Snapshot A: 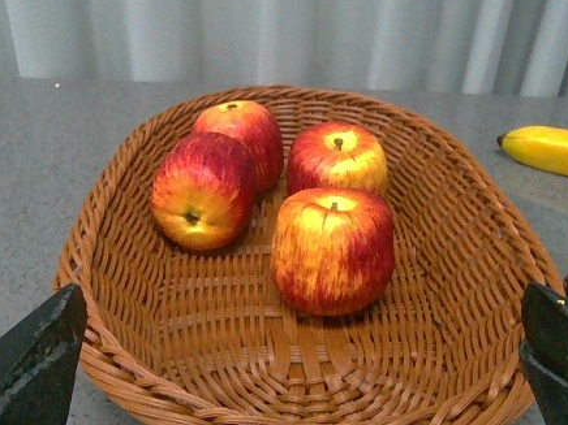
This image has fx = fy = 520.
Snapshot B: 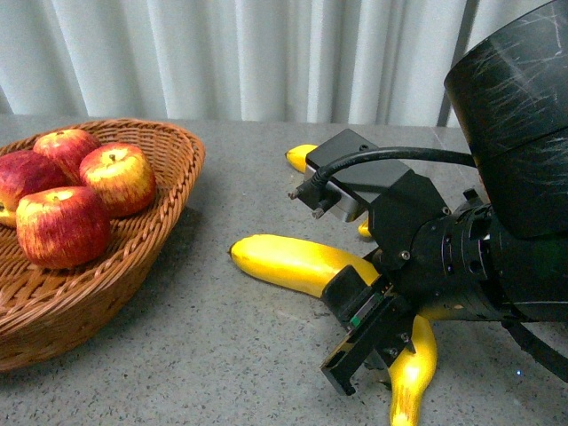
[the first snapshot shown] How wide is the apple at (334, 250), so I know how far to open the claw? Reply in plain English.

The apple at (334, 250) has a width of 6.4 cm.

